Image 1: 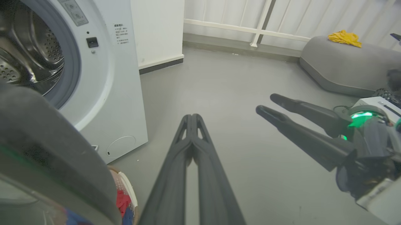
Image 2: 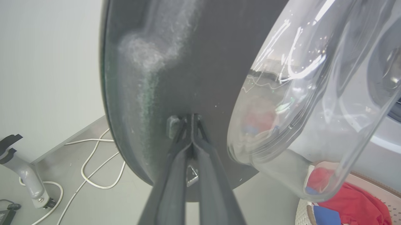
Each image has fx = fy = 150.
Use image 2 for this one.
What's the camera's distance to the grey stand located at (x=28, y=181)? about 50.9 centimeters
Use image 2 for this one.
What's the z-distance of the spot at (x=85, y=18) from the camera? about 53.9 centimeters
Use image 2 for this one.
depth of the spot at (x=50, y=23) about 46.8 centimeters
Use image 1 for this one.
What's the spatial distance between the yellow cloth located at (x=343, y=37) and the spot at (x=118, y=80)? about 149.7 centimeters
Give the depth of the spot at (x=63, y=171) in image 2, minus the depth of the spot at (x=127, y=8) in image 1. 31.0 centimeters
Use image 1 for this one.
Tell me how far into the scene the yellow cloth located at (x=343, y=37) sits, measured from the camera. about 106.6 centimeters
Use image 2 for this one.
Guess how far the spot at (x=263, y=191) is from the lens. about 55.2 centimeters
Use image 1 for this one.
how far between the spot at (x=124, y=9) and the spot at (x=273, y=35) about 156.9 centimeters
